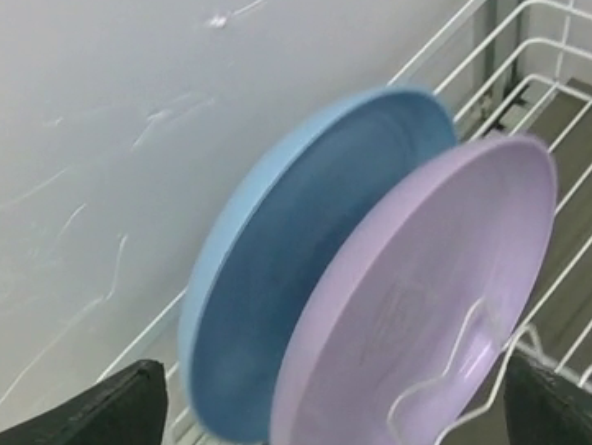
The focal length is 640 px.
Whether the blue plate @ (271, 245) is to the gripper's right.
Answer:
No
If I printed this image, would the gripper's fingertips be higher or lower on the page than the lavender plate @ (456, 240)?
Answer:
Lower
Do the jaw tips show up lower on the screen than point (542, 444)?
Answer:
No
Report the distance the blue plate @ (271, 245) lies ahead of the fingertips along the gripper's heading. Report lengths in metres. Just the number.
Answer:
0.127
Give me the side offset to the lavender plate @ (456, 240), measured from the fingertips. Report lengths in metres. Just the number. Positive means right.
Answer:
0.059
